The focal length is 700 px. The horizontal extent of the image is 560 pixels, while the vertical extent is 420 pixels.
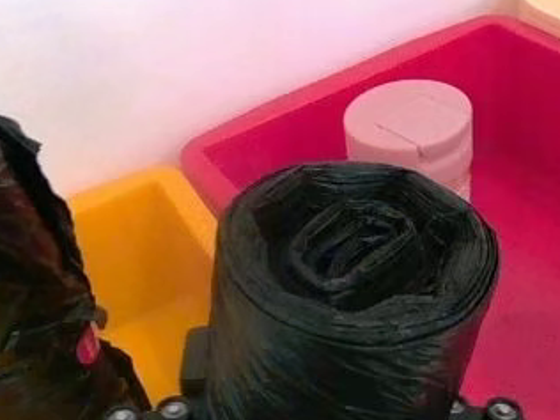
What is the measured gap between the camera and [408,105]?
28.9 centimetres

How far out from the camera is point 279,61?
1.106 ft

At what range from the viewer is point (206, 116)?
325 millimetres

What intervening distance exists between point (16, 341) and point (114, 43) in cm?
14.9

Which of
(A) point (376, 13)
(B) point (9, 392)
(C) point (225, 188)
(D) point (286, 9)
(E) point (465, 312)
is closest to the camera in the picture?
(E) point (465, 312)

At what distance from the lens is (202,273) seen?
0.951 ft

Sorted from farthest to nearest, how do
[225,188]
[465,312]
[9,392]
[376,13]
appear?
[376,13], [225,188], [9,392], [465,312]

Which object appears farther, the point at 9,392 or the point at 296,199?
the point at 9,392

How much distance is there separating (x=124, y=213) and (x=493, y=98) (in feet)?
0.671

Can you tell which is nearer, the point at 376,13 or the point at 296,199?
the point at 296,199

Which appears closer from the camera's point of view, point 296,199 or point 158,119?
point 296,199

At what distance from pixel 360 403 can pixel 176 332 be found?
0.212 meters

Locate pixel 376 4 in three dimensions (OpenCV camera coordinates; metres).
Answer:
(0.048, -0.101, 0.358)

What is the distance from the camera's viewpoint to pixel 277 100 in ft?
1.121

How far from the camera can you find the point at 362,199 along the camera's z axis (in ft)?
0.427

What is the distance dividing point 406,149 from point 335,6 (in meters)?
0.107

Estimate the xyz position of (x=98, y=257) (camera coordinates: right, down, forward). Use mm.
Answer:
(-79, 21, 305)

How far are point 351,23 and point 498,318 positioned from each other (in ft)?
0.520

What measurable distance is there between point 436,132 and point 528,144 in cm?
11.6

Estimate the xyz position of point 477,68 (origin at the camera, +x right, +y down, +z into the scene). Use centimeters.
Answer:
(10.2, -7.3, 37.1)

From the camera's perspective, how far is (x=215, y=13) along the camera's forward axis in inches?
12.14

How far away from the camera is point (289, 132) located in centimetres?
33.4

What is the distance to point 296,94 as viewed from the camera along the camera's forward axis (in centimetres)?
34.4
